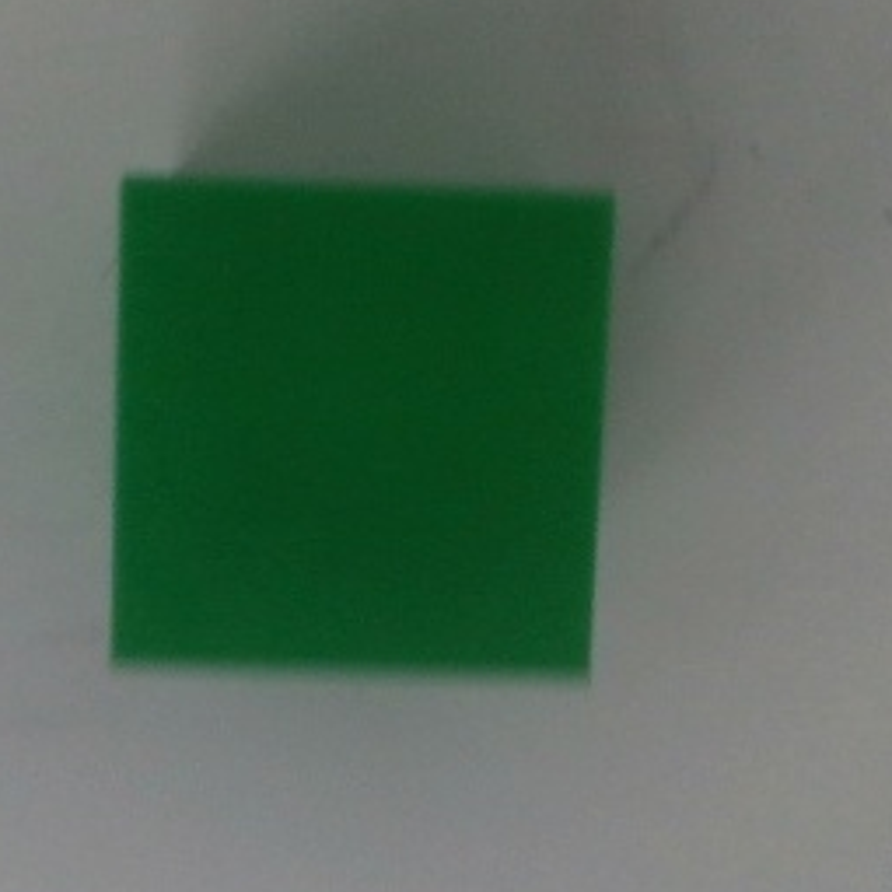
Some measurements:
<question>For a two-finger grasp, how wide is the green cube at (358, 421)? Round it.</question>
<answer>0.05 metres</answer>
